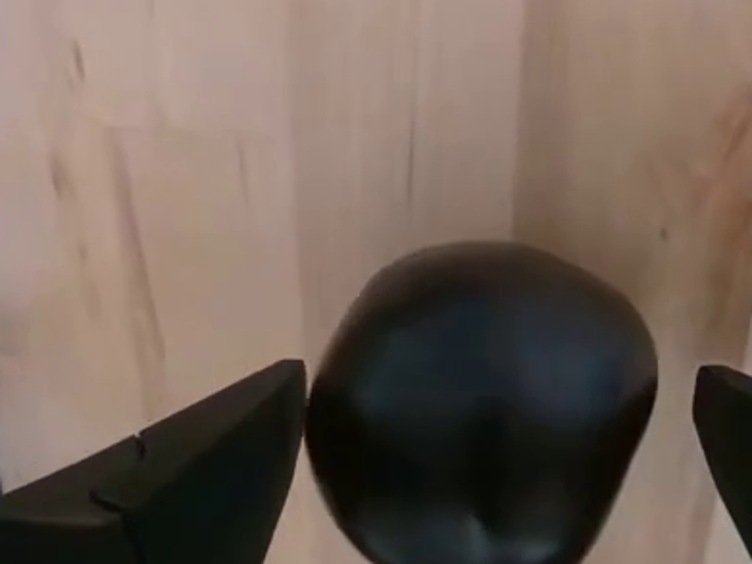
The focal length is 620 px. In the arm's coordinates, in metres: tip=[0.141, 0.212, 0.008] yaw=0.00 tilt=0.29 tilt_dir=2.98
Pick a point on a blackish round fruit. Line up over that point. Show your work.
Blackish round fruit: at (481, 418)
Going straight down, the gripper lands at: (512, 384)
Error right in the picture ~ -0.001 m
Error up in the picture ~ 0.006 m (as if seen from straight overhead; perspective puts the point's pixel below the landing spot)
Picture right, in the arm's axes = (cos(yaw), sin(yaw)) = (cos(0.00), sin(0.00)) = (1.000, 0.000)
Picture up, in the arm's axes = (-sin(yaw), cos(yaw)) = (0.000, 1.000)
Move = error right * picture right + error up * picture up = -0.001 * (1.000, 0.000) + 0.006 * (0.000, 1.000) = (-0.001, 0.006) m
Goal = tip + move = (0.141, 0.212) + (-0.001, 0.006) = (0.140, 0.218) m
Distance to move = sqrt((-0.001)**2 + 0.006**2) = 0.006 m
Lined up to begin with (within 0.02 m)? 0.006 < 0.02, so yes
